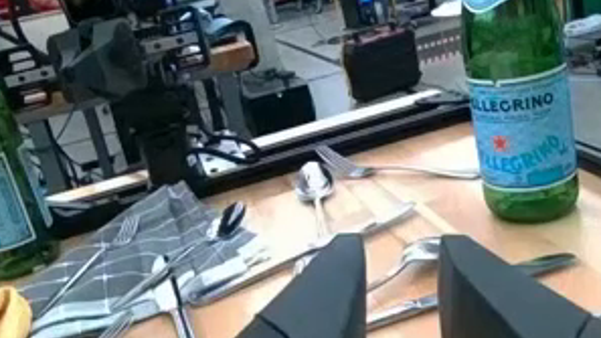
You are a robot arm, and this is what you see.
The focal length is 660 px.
Input: How far does point x=308, y=63 lie from the point of view of this shot?
Output: Somewhere near 4.163 m.
Input: Now find how far point x=597, y=158 is from point x=191, y=310.
Output: approx 0.360 m
Input: How much distance separates the camera from point x=502, y=290?
Output: 0.085 m.
Input: What distance separates point x=191, y=310 from the camera?
Output: Its depth is about 0.477 m.
Input: Point x=575, y=332 and point x=521, y=69: which of them is farther from the lens?
Output: Point x=521, y=69 is more distant.
